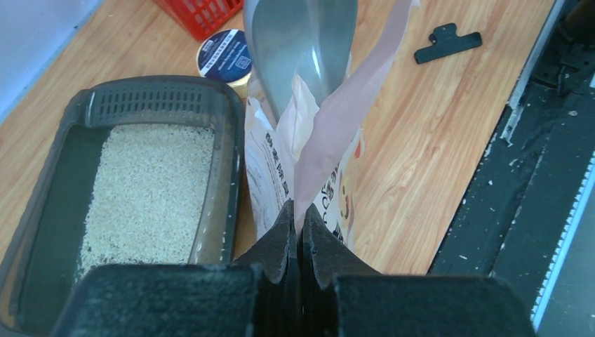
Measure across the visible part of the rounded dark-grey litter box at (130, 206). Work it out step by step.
Actual size ~ 25.5 cm
Edge pixels: (27, 206), (236, 206)
Apparent size = 236 - 27 = 209 px
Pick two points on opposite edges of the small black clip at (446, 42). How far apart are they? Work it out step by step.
Actual size ~ 4.5 cm
Edge pixels: (441, 26), (450, 54)
Apparent size = sqrt((450 - 441)**2 + (54 - 26)**2) = 29 px
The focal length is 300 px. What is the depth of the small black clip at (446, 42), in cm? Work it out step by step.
Distance = focal length * actual size / apparent size = 300 * 4.5 / 29 = 46.6 cm
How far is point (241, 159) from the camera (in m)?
0.379
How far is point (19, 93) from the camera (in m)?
0.531
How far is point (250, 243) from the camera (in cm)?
41.3
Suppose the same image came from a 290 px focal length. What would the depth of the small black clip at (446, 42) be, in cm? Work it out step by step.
Distance = focal length * actual size / apparent size = 290 * 4.5 / 29 = 45.0 cm
